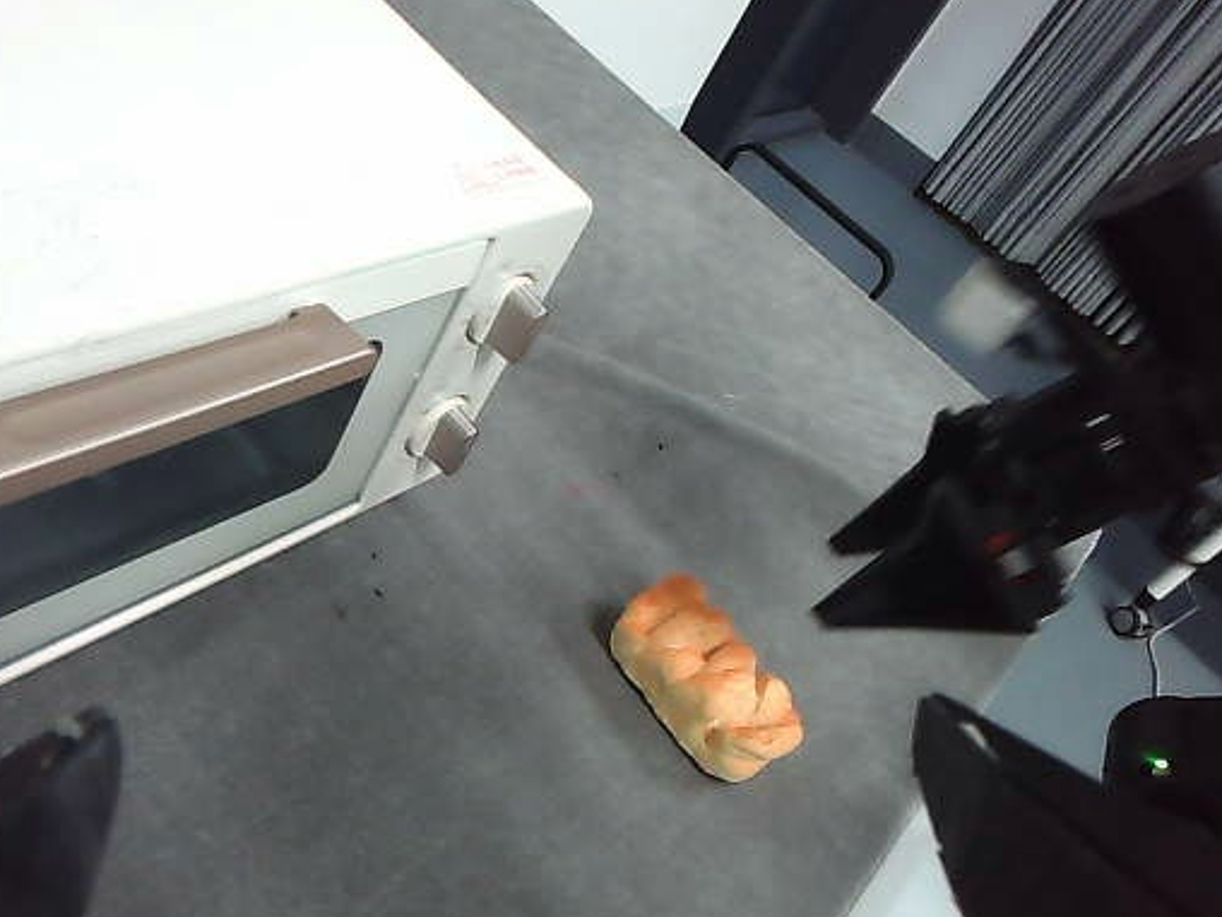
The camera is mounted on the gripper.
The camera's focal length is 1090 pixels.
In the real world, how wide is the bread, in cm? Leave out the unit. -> 6
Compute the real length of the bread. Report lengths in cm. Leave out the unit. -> 10
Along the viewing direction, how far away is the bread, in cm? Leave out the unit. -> 52
